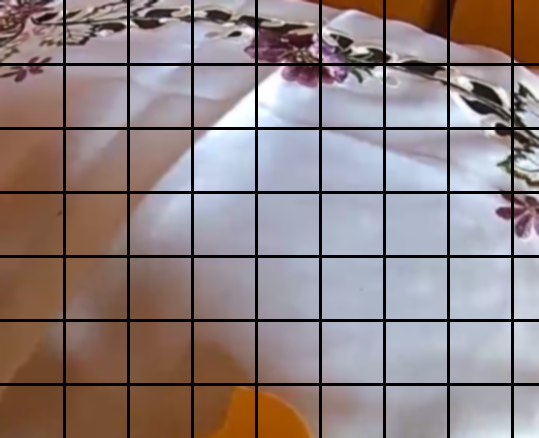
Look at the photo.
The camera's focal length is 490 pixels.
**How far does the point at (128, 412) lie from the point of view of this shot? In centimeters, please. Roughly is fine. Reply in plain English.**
Roughly 12 cm from the viewpoint.

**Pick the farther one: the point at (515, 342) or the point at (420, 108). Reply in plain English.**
The point at (420, 108), I'd say.

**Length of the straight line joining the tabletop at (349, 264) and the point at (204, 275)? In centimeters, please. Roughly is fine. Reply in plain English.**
It comes to 5 cm.

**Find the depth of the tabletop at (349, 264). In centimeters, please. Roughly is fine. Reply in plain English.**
Somewhere near 16 cm.

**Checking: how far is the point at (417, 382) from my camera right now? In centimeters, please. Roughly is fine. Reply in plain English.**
It's roughly 13 cm from the lens.

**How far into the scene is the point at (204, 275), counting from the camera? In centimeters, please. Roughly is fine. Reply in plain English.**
I'd say 15 cm.

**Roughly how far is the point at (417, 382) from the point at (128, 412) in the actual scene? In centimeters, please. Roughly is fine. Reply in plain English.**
8 cm

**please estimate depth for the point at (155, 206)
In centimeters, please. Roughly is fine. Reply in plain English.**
Around 17 cm.

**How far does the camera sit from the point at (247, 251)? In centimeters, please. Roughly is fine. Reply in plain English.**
Looks like 16 cm.

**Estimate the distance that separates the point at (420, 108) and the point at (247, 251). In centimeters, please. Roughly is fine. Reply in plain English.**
It comes to 12 cm.

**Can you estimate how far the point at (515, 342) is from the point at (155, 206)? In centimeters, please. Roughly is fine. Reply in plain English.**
Around 13 cm.

